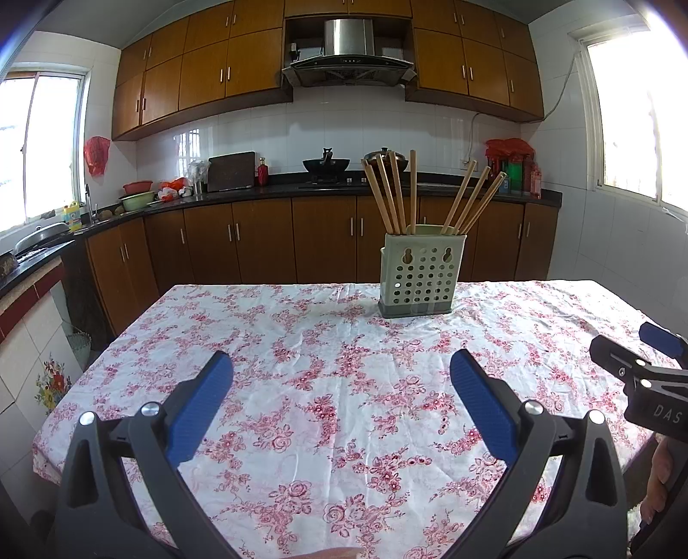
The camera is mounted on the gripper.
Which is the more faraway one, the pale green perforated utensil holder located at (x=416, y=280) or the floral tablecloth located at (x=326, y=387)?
The pale green perforated utensil holder is further away.

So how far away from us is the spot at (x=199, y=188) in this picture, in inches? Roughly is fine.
The depth is 72 inches.

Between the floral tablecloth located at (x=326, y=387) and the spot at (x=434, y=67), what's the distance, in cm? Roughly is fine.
My estimate is 194 centimetres.

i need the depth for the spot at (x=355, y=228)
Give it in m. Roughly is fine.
I'd estimate 1.51 metres.

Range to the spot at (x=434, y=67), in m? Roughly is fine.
About 1.26 metres.

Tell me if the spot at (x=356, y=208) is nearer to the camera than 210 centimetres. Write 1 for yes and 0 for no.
1

